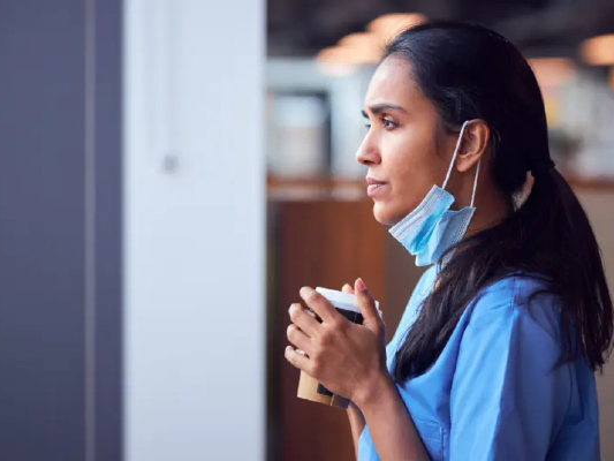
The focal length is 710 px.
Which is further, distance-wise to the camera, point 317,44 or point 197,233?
point 317,44

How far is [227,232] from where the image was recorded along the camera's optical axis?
173 centimetres

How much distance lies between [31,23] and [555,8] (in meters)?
4.43

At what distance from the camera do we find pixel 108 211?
172cm

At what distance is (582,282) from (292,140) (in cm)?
249

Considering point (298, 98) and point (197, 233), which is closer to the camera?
point (197, 233)

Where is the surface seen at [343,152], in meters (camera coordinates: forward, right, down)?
(5.62, 0.29, -0.62)

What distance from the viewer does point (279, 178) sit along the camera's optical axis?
2.57 meters

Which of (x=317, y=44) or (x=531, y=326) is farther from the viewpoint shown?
(x=317, y=44)

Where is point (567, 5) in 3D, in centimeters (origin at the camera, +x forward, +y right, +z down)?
(511, 188, -163)

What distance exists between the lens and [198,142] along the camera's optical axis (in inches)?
67.7

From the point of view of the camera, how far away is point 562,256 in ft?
2.64

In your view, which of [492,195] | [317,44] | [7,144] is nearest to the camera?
[492,195]

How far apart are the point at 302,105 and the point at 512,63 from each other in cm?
500

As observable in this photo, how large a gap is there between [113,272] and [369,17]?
3.74 metres

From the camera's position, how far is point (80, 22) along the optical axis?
5.56 feet

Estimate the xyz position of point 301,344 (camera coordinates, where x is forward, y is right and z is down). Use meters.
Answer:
(0.80, -0.01, 0.13)

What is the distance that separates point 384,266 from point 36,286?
85 cm

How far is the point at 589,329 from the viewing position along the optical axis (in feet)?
2.61

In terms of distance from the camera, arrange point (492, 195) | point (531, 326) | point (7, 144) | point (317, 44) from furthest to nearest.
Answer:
point (317, 44) → point (7, 144) → point (492, 195) → point (531, 326)

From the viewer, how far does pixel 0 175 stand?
1684mm

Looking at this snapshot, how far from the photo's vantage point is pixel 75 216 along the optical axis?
1.71 metres

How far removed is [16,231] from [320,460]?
0.96 m
